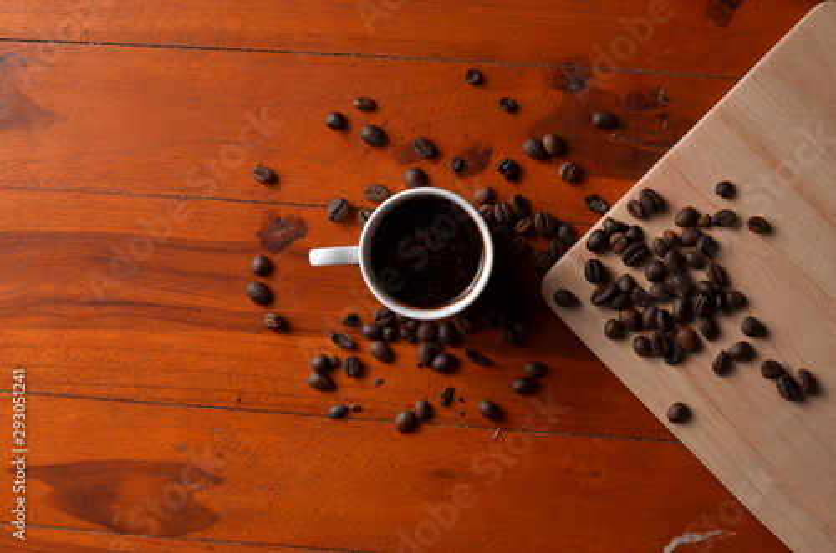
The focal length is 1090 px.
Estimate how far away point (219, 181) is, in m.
0.617
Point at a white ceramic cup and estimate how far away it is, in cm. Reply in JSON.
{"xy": [380, 286], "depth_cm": 54.1}
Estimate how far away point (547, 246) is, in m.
0.601
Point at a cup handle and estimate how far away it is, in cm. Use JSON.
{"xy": [335, 256], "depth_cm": 53.3}
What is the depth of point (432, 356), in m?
0.601
